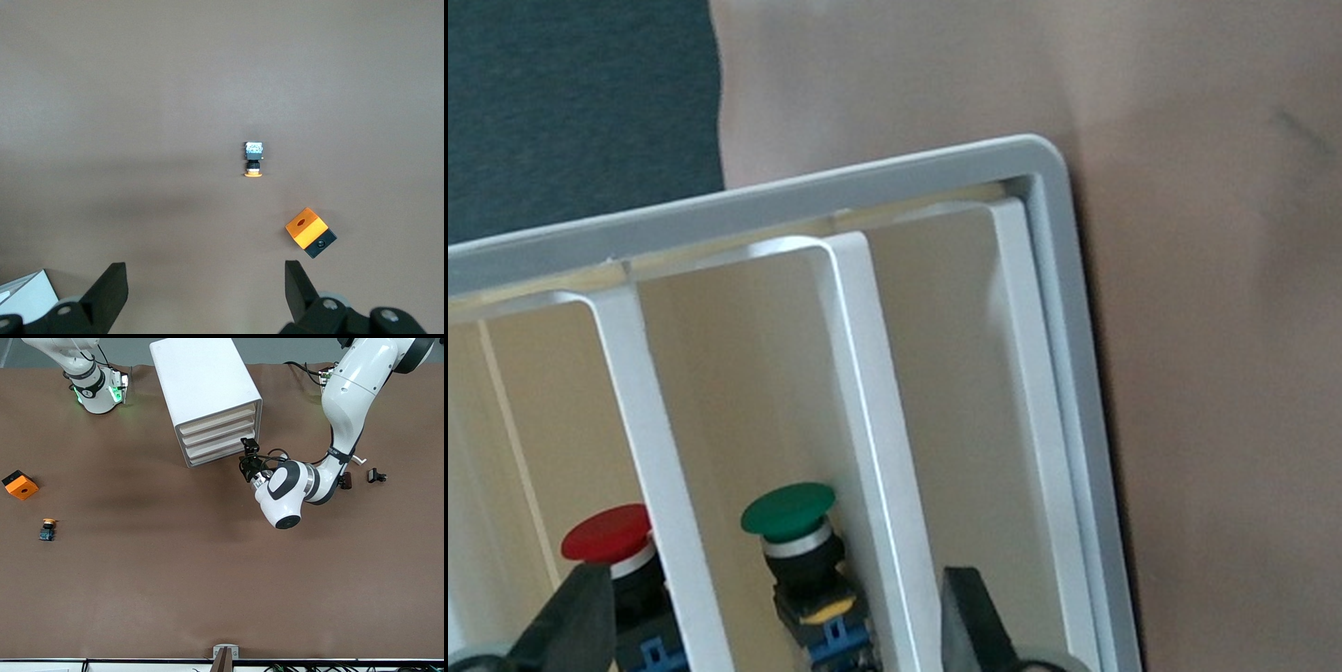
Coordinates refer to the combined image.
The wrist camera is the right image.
the red-capped button at pixel x=612, y=547 camera range = 0.281 m
forward gap from the gripper tips along the approach axis to the green-capped button at pixel x=793, y=524 = 0.116 m
the red-capped button at pixel x=612, y=547 L/R of the fingertips = Left
